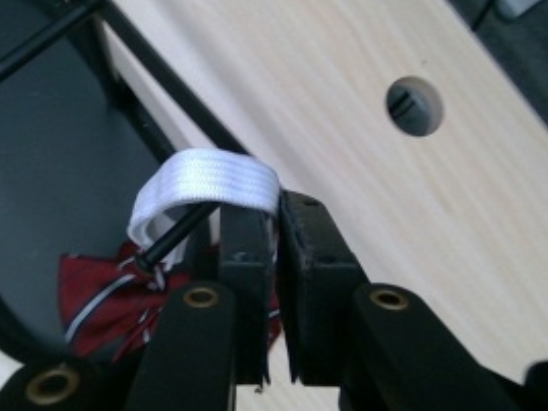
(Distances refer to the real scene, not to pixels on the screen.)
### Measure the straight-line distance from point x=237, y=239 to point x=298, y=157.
~246 millimetres

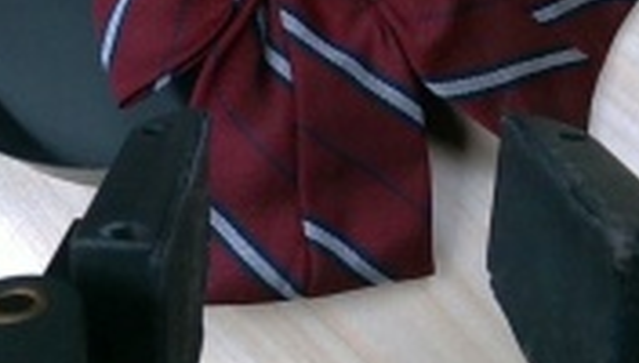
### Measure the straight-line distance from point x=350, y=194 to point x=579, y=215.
~115 millimetres

